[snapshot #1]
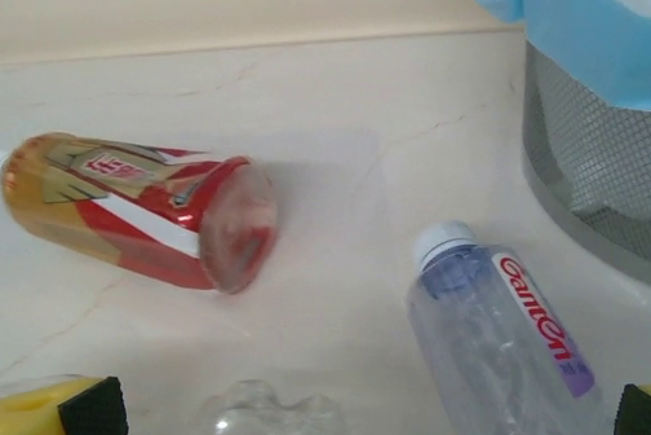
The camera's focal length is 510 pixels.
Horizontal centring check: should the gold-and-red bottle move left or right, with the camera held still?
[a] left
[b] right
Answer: b
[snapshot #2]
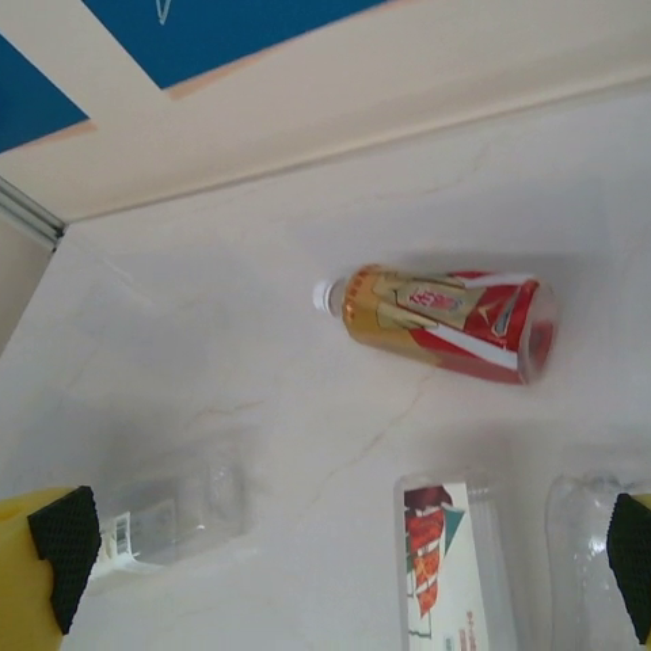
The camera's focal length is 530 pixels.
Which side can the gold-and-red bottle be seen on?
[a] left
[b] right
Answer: b
